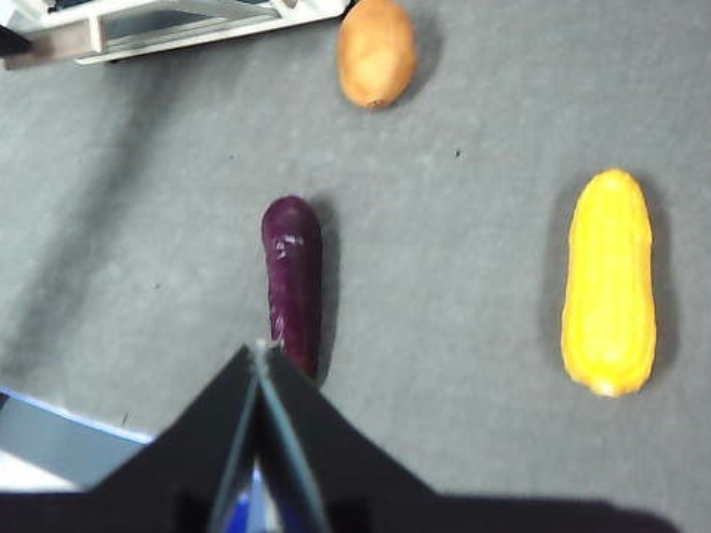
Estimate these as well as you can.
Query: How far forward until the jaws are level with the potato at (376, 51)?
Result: About 40.1 centimetres
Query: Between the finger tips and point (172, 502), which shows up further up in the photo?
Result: The finger tips
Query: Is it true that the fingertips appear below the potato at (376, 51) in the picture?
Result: Yes
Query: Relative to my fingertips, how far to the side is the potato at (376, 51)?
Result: Right by 8.5 centimetres
